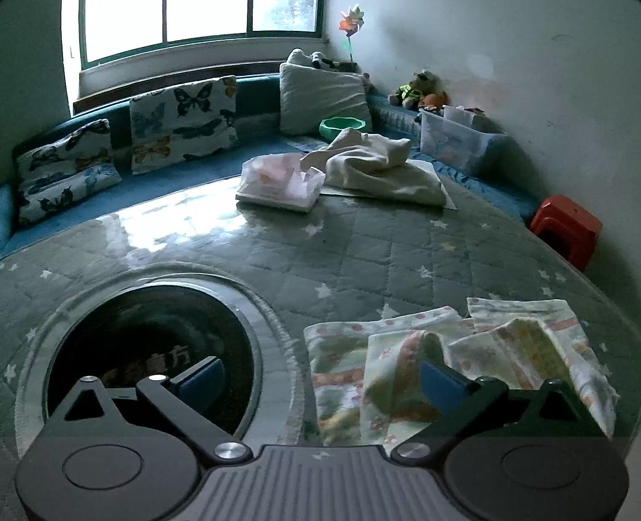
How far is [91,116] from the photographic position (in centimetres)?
124.4

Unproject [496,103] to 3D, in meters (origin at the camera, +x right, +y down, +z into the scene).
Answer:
(0.949, -0.876, 1.369)

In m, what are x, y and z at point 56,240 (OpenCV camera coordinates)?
(-0.448, -0.045, 0.395)

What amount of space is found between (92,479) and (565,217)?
1421mm

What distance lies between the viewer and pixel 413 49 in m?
1.677

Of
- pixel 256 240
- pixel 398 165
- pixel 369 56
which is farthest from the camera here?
pixel 369 56

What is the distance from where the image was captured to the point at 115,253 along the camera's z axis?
0.372 metres

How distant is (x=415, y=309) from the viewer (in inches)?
12.57

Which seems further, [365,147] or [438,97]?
[438,97]

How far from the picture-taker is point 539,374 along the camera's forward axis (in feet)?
0.752

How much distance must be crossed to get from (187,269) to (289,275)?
0.413 ft

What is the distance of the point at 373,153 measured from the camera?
1.798ft

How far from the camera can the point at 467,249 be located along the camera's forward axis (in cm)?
41.4

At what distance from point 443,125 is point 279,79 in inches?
40.19

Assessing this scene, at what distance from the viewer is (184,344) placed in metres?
0.276

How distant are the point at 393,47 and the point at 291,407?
232.2 centimetres

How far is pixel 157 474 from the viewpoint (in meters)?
0.044

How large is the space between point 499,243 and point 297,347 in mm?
354

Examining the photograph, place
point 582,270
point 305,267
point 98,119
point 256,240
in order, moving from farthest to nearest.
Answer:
point 98,119 > point 582,270 > point 256,240 > point 305,267

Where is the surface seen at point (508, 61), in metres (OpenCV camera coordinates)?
(0.981, -1.077, 1.190)

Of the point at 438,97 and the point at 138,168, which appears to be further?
the point at 438,97

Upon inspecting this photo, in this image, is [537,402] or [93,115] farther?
[93,115]

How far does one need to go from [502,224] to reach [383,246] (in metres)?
0.251
